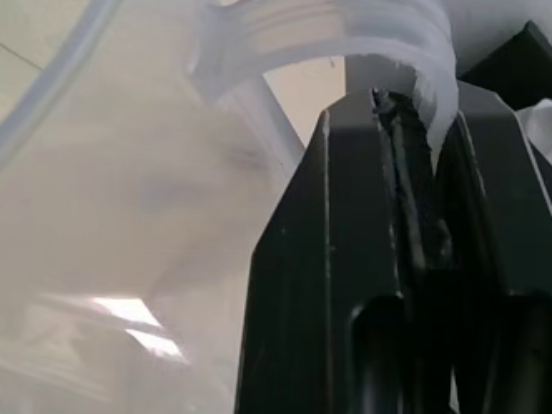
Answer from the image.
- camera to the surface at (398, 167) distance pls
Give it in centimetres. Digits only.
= 7
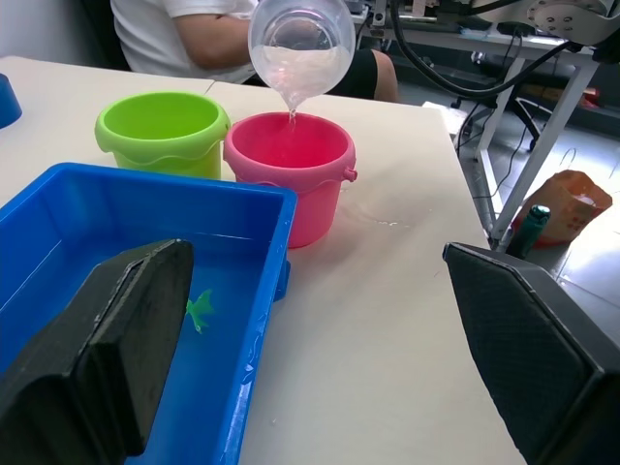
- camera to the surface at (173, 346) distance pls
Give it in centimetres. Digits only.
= 8
